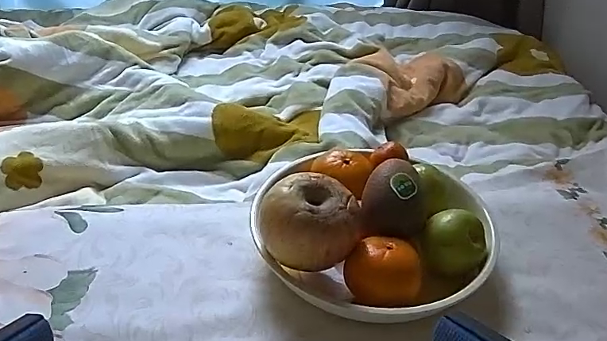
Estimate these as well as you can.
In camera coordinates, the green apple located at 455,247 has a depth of 42.0 cm.
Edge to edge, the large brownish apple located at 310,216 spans 7.1 cm.
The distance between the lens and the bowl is 41.6 cm.
